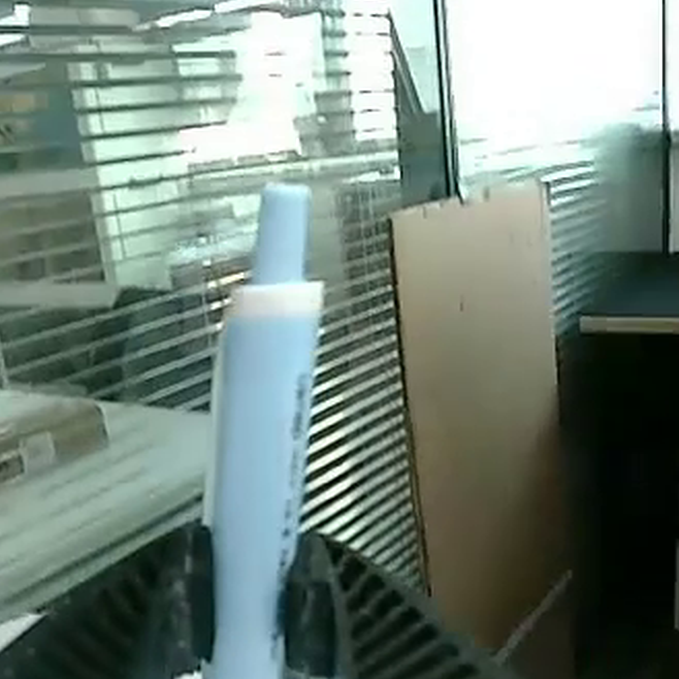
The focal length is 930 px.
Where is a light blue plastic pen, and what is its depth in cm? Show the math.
Location: (242, 535)
Edges: (213, 545), (293, 553)
Size in the image = sqrt((293 - 213)^2 + (553 - 545)^2) = 80 px
Real size ≈ 1.1 cm
Depth = focal length * real size / size in the image = 930 * 1.1 / 80 = 12.8 cm
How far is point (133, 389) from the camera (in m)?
0.886
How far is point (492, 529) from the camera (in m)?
1.413
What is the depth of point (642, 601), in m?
1.947
